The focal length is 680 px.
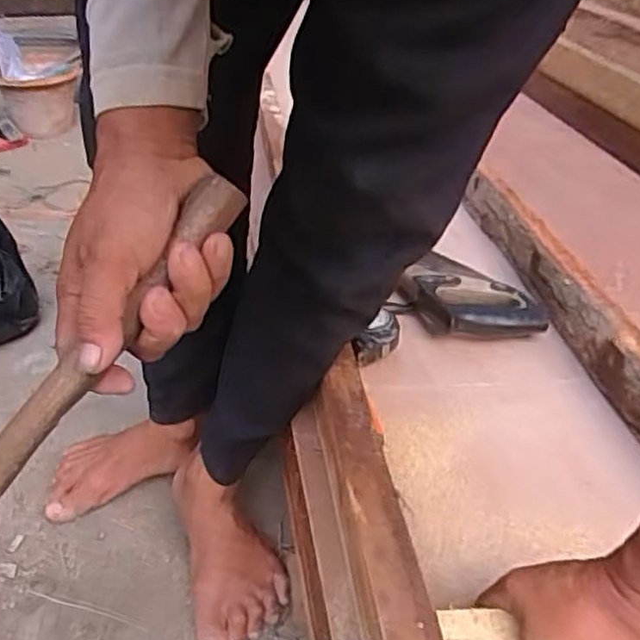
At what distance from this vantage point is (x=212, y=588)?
2.187ft

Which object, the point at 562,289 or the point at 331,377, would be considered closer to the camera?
the point at 331,377

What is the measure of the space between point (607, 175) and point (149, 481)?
0.860 metres

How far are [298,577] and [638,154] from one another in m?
0.870

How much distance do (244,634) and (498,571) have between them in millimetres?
262

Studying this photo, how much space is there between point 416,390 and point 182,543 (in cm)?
30.6

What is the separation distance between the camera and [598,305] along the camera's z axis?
0.767 meters

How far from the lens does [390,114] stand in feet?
1.594

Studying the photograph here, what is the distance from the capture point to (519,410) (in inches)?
28.26

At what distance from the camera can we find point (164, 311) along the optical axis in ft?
1.177

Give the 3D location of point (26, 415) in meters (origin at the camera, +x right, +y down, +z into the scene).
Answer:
(-0.165, 0.054, 0.355)

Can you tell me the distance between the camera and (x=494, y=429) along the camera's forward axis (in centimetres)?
68.7

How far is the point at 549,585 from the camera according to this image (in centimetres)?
43.4

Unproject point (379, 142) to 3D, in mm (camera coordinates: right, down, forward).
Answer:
(34, -119, 500)

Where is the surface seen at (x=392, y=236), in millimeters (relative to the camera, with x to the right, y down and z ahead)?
(47, -58, 530)

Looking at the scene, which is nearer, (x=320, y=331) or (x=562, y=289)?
(x=320, y=331)

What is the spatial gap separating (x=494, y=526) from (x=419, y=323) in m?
0.288

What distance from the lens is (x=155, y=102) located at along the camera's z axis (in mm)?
370

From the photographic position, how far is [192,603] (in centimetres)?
67.7

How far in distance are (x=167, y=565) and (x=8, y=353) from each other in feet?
1.551
